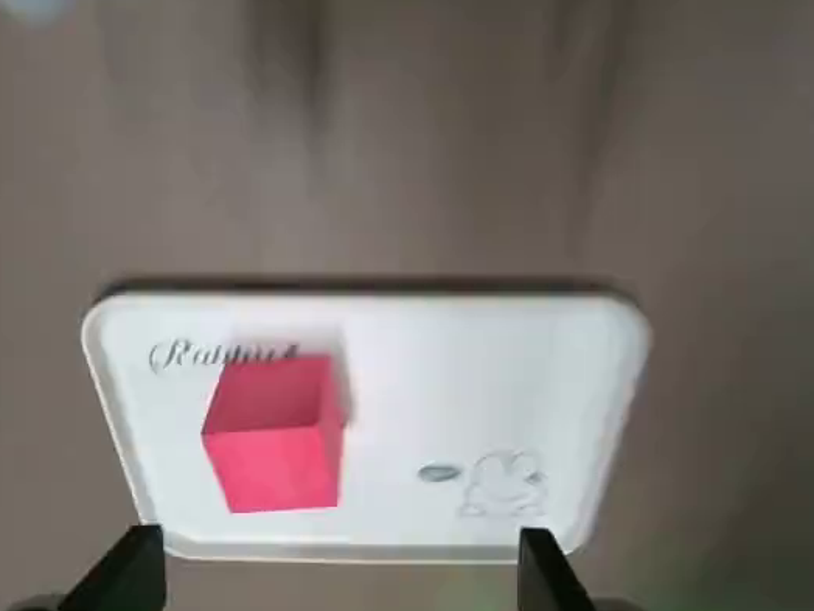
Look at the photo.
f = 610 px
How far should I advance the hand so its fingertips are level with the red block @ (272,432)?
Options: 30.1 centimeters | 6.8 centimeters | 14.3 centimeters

14.3 centimeters

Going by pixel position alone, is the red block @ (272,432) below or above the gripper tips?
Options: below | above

above

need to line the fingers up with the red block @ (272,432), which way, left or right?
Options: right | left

left

